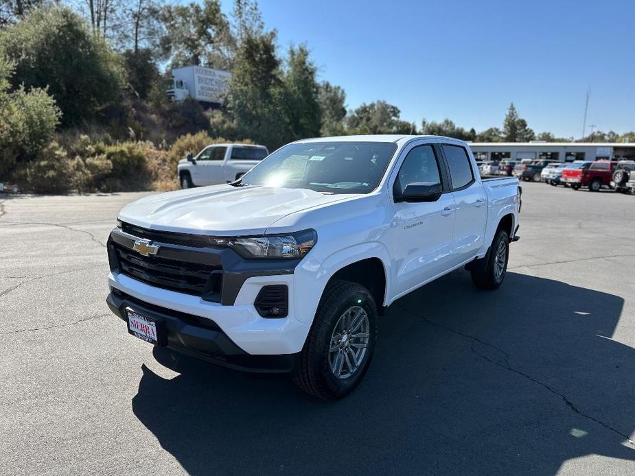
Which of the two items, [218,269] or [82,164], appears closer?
[218,269]

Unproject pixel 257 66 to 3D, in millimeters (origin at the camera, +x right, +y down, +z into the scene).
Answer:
(-4370, -12581, 32906)

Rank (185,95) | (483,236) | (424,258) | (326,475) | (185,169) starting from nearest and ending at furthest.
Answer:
(326,475) < (424,258) < (483,236) < (185,169) < (185,95)

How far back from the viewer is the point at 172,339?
9.89ft

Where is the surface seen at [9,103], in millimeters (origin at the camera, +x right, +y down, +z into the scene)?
(-12796, -5572, 18672)

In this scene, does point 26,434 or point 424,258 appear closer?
point 26,434

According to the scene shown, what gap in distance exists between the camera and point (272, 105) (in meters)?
33.0

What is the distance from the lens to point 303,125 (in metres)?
34.1

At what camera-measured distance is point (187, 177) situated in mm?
18172

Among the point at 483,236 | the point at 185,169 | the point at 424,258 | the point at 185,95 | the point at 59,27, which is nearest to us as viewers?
the point at 424,258

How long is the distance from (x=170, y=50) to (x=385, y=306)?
155 ft

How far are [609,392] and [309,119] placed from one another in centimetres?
3242

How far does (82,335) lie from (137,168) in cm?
1876

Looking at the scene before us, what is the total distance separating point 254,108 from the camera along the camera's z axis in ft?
107

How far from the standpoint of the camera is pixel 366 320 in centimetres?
356

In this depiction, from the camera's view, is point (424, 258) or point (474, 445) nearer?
point (474, 445)

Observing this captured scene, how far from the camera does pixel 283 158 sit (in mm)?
4934

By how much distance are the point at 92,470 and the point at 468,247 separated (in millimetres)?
4305

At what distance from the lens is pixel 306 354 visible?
121 inches

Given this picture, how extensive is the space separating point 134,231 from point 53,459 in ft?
5.10

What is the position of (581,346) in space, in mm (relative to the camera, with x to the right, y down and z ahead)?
(2647, 1083, 4504)

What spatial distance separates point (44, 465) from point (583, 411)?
11.9 ft

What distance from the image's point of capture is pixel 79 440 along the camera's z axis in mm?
2812
